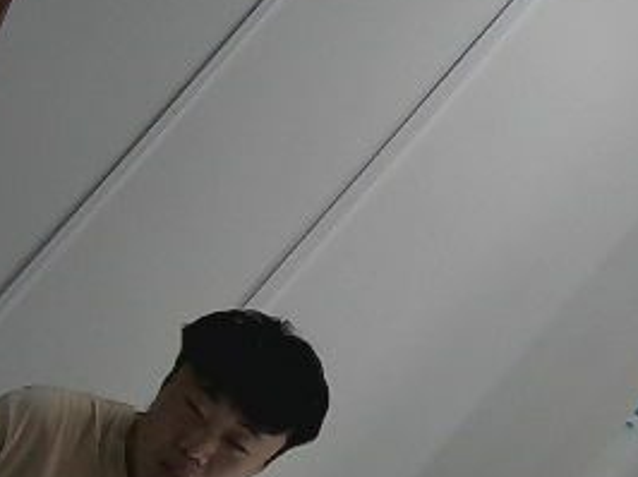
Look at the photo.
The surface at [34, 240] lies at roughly 256 centimeters from the camera.
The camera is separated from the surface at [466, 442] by 271 centimeters.
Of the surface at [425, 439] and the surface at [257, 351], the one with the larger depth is the surface at [425, 439].
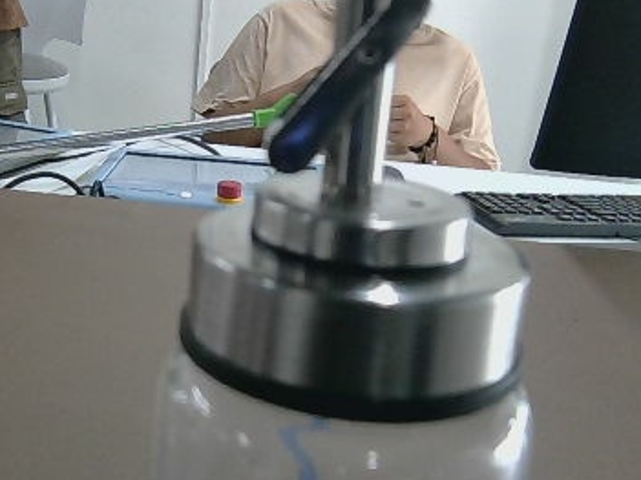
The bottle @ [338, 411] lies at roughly 11 centimeters from the camera.
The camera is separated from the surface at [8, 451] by 34 centimeters.
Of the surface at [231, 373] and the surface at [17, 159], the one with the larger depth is the surface at [17, 159].
